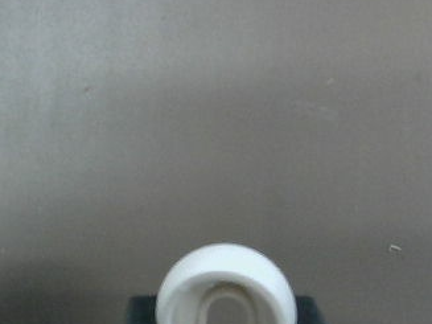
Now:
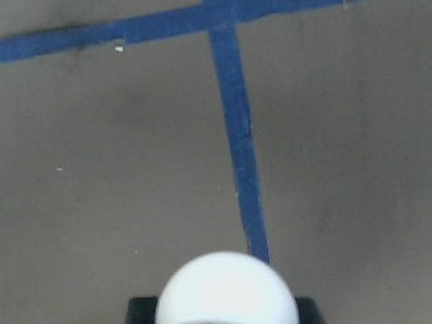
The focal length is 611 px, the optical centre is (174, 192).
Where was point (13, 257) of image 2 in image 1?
out of view
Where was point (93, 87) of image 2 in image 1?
out of view
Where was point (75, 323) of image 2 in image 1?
out of view
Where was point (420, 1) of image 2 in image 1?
out of view
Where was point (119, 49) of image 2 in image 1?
out of view
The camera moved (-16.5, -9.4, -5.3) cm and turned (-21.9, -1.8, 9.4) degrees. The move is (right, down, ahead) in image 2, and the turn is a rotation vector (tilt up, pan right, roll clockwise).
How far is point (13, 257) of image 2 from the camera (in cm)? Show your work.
Same point in image 1: out of view, so can't triangulate
Estimated depth ≈ 27.9 cm
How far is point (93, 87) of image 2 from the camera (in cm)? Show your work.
Same point in image 1: out of view, so can't triangulate
Estimated depth ≈ 23.9 cm
